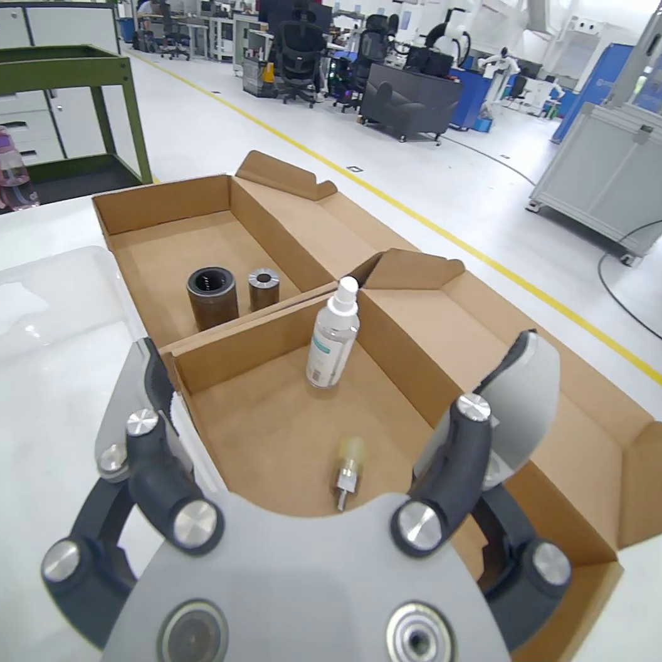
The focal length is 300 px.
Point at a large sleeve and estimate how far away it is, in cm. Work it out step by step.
Location: (212, 303)
Edge pixels: (190, 303), (235, 290)
Span in pixels = sqrt((235 - 190)^2 + (303 - 290)^2) = 47 px
Actual span ≈ 5.0 cm
Distance from the camera = focal length * actual span / span in pixels = 300 * 5.0 / 47 = 31.9 cm
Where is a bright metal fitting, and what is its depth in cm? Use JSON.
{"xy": [347, 472], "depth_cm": 26.2}
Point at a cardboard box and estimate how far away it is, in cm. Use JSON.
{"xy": [558, 437], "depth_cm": 29.4}
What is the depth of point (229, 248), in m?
0.483
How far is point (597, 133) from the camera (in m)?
1.983
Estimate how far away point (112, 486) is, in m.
0.077
